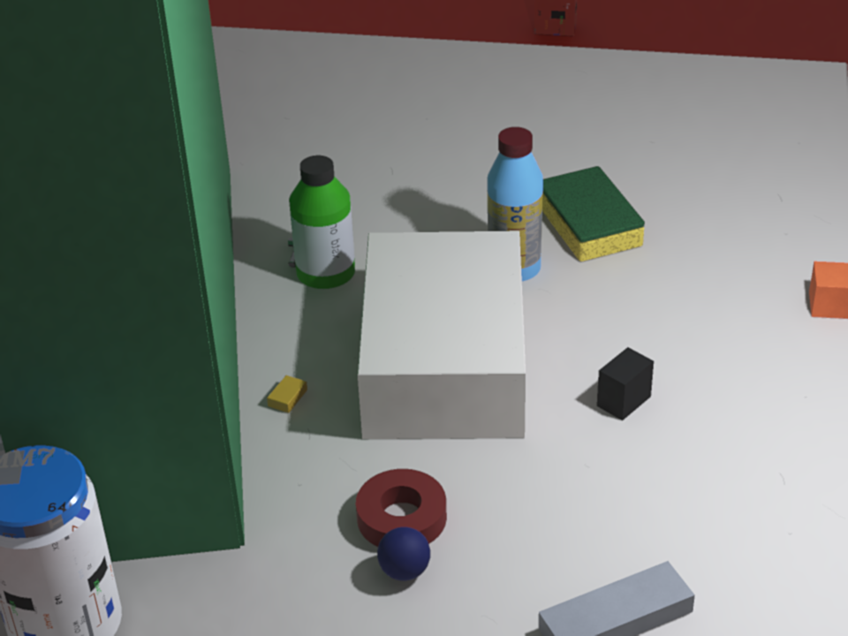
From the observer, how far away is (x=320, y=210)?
1.415 metres

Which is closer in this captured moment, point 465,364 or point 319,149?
point 465,364

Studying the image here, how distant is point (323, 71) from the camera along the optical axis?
5.788 feet

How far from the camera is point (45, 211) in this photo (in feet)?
3.315

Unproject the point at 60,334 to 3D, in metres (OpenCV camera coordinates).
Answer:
(-0.244, 0.011, 1.074)

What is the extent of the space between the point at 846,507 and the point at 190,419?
510mm

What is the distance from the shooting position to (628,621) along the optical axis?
113.7cm

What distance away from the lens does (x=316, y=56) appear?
5.871 feet

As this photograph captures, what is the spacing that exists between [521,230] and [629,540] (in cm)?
33.1

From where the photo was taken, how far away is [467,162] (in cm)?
161.8

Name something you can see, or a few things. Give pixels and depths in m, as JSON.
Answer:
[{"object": "block", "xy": [287, 394], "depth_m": 1.344}, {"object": "sponge", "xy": [591, 214], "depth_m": 1.497}]

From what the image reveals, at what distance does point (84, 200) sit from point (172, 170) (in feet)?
0.197

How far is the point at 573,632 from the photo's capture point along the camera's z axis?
1.131 m

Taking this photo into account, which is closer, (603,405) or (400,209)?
(603,405)

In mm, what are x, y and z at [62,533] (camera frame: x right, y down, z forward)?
(-241, 143, 1068)

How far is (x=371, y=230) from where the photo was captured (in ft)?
5.036

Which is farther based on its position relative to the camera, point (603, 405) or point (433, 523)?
point (603, 405)

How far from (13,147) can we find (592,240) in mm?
643
